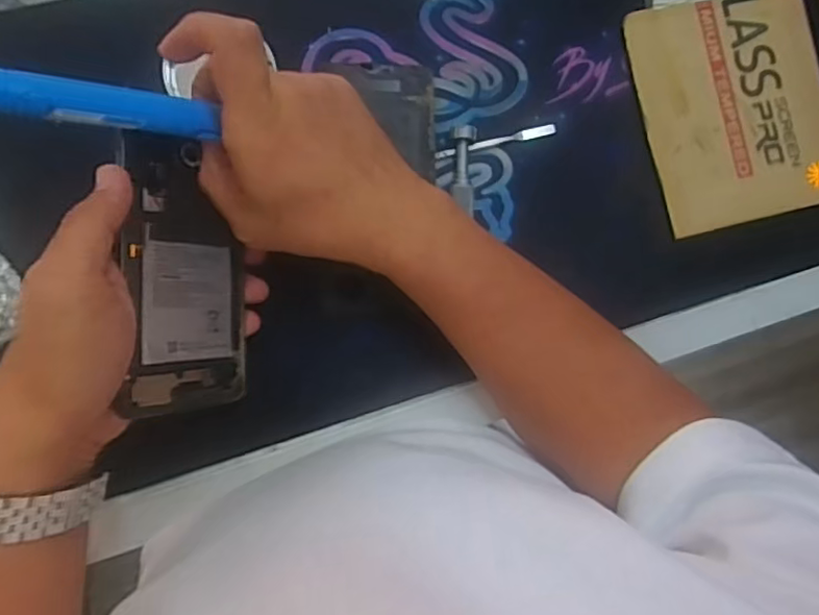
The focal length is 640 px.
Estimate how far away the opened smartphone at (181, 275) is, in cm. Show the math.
Edge pixels: (182, 138), (181, 413)
Actual span across the view ~ 14.5 cm
Apparent span = sqrt((182 - 181)**2 + (413 - 138)**2) = 275 px
Depth = focal length * actual span / apparent span = 640 * 14.5 / 275 = 33.7 cm
